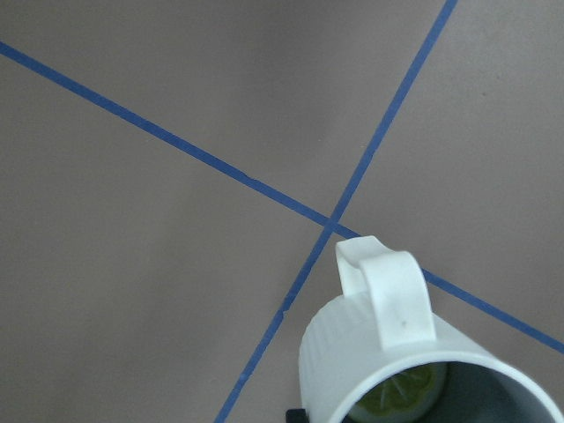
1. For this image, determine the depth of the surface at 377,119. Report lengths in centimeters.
40.4
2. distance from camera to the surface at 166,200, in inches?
15.9
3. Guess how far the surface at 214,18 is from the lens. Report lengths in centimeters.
38.4
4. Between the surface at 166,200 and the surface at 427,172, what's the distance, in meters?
0.261
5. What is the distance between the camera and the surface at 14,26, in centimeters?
37.6
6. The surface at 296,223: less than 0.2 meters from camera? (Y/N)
N
